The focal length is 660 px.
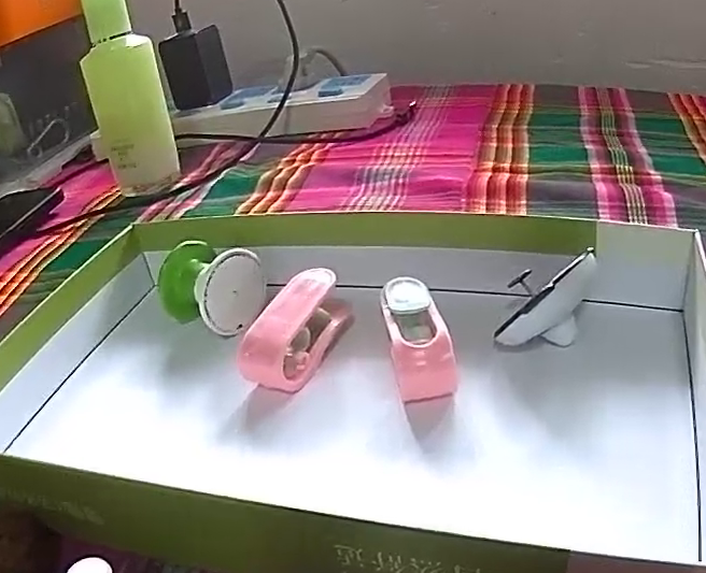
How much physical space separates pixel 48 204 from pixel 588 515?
42.3cm

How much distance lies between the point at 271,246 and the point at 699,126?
338mm

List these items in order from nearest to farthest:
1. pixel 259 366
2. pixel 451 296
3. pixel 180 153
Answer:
pixel 259 366, pixel 451 296, pixel 180 153

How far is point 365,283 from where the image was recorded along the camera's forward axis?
0.903 ft

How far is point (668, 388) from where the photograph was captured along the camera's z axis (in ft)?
0.649

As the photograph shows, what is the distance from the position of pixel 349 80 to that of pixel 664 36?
1.006 ft

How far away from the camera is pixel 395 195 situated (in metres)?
0.364

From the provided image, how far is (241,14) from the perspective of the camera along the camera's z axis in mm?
668

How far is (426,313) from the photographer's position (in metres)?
0.219

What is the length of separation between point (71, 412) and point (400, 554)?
0.163m

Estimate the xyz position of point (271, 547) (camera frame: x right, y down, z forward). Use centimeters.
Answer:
(-1.9, 6.0, 14.4)

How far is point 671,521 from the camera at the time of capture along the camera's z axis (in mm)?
153

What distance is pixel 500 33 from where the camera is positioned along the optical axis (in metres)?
0.609

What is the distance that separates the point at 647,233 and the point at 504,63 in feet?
1.473

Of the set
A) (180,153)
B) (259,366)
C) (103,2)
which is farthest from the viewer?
(180,153)

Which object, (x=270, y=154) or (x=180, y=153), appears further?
(x=180, y=153)

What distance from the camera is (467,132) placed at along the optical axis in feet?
1.469

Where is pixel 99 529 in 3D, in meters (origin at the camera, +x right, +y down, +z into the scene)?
(-0.073, 0.066, 0.170)

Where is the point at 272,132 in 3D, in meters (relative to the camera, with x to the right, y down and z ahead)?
(-0.061, -0.121, 0.503)

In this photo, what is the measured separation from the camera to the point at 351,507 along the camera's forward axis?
0.177 meters

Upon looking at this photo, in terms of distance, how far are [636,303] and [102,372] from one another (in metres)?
0.213

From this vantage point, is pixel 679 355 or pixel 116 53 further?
pixel 116 53

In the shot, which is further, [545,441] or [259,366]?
[259,366]
